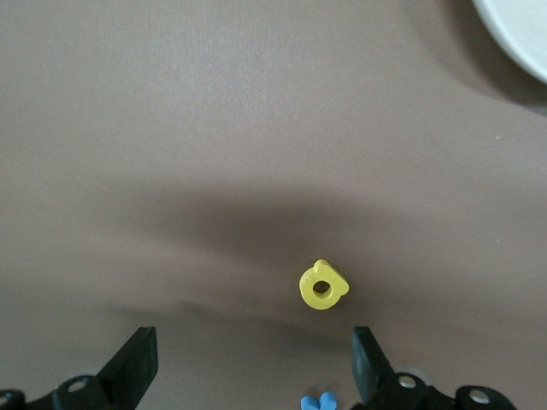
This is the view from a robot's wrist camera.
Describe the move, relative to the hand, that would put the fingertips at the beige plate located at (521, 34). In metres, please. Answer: right: 0.135 m, up: 0.150 m and forward: 0.016 m
